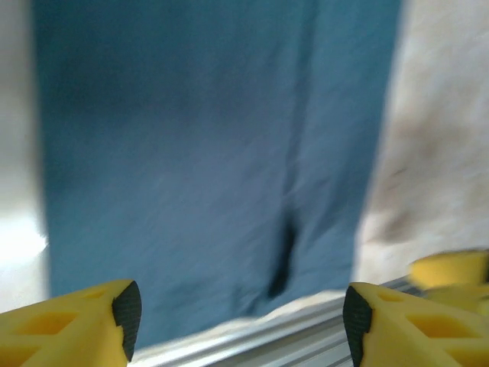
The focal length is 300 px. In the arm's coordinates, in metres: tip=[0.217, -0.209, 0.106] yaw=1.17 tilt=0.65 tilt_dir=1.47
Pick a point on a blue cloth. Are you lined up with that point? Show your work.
Blue cloth: pixel (211, 126)
Going straight down, the gripper lands at: (145, 213)
Error right in the picture: about 0.040 m
Error up in the picture: about 0.044 m
Picture right, in the arm's axes = (cos(yaw), sin(yaw)) = (cos(1.17), sin(1.17)) = (0.390, 0.921)
Picture up, in the arm's axes = (-sin(yaw), cos(yaw)) = (-0.921, 0.390)
Move = error right * picture right + error up * picture up = 0.040 * (0.390, 0.921) + 0.044 * (-0.921, 0.390) = (-0.025, 0.054) m
New position = tip + move = (0.217, -0.209) + (-0.025, 0.054) = (0.192, -0.155) m
Distance to move = sqrt((-0.025)^2 + 0.054^2) = 0.060 m
Lined up (within 0.02 m)? 0.060 >= 0.02, so no
